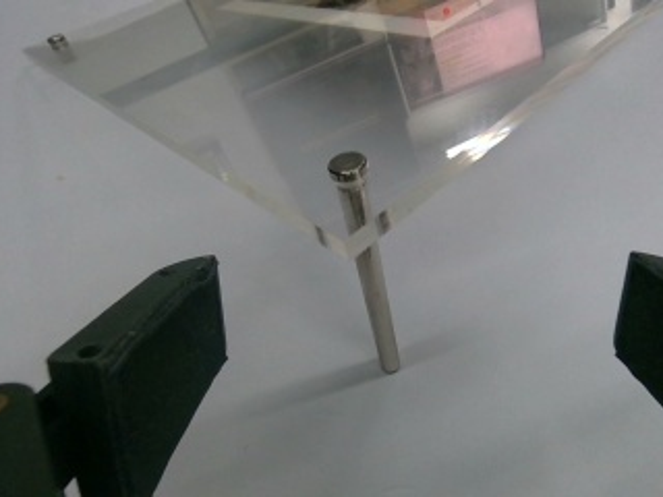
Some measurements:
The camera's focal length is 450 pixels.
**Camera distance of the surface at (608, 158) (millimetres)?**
176 millimetres

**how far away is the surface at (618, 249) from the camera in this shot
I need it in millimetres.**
150 millimetres

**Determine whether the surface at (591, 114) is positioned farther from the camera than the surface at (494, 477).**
yes

